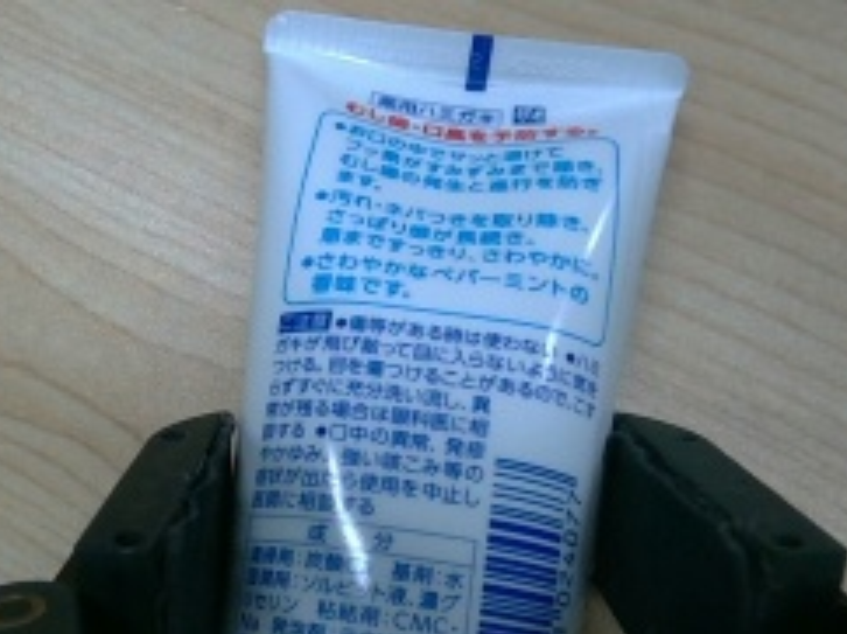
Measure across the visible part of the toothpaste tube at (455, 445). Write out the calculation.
Actual span ~ 4.0 cm
Opposite edges: (239, 424), (601, 460)
Span in pixels = sqrt((601 - 239)**2 + (460 - 424)**2) = 364 px
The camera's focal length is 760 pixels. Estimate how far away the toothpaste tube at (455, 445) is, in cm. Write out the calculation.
Distance from the camera = focal length * actual span / span in pixels = 760 * 4.0 / 364 = 8.4 cm
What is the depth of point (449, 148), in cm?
10.5
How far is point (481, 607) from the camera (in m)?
0.083
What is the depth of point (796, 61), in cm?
11.6
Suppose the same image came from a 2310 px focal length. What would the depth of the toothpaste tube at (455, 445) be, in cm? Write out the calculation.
Distance from the camera = focal length * actual span / span in pixels = 2310 * 4.0 / 364 = 25.4 cm
